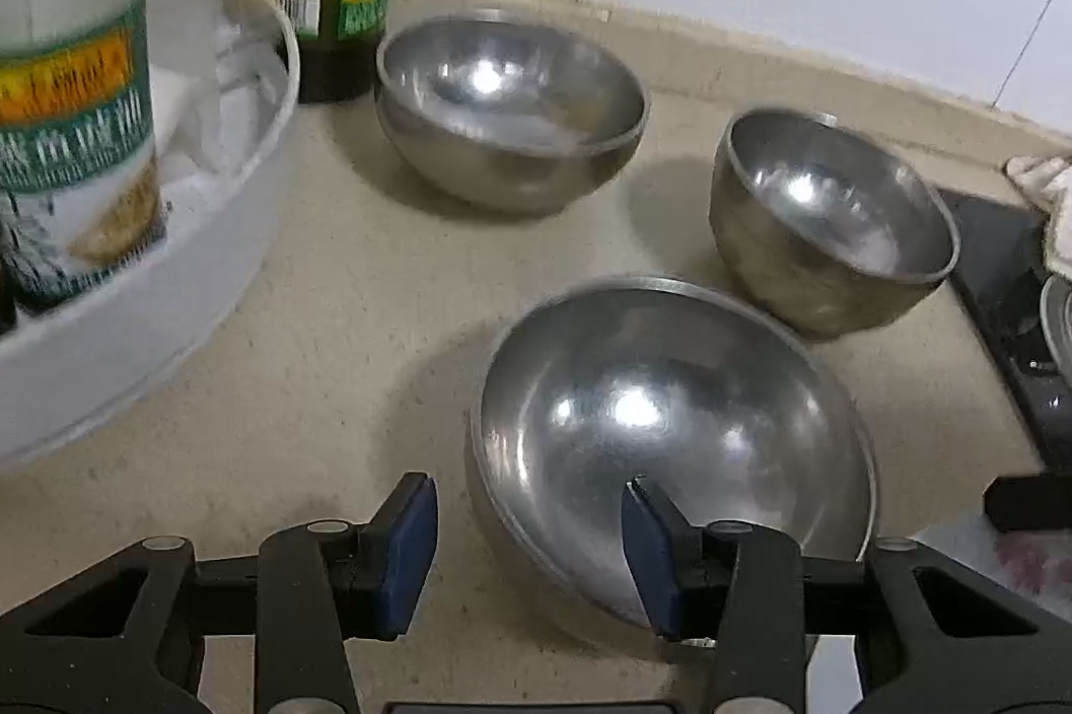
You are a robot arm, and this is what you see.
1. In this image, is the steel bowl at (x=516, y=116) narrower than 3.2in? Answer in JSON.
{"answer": false}
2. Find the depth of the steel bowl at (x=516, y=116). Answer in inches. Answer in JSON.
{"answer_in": 12.8}
